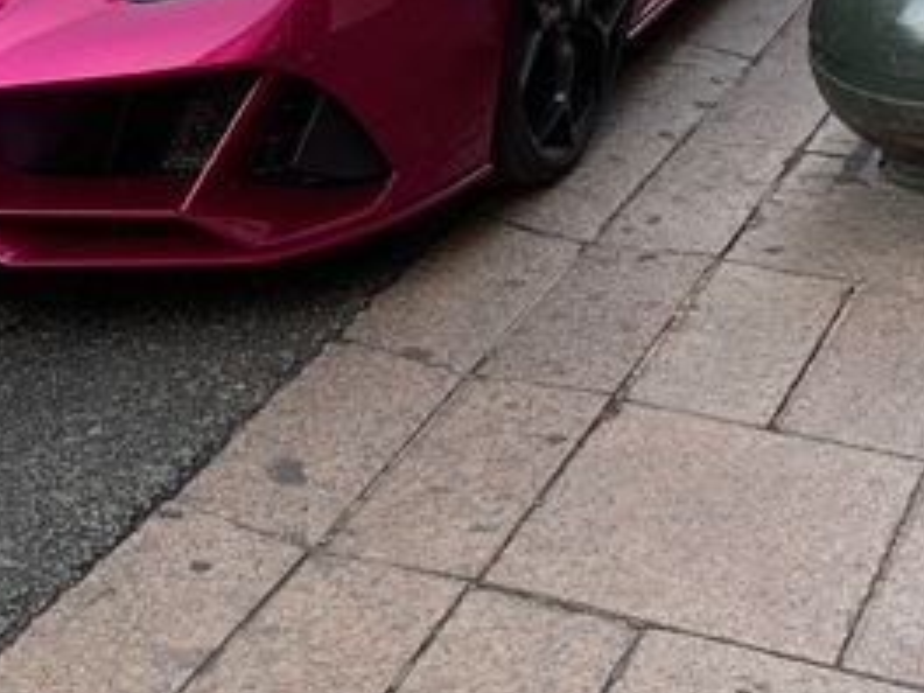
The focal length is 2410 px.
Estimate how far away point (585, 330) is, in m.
3.900
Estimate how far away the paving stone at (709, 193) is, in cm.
441.4
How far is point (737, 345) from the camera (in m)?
3.805
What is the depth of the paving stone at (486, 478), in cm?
338.9
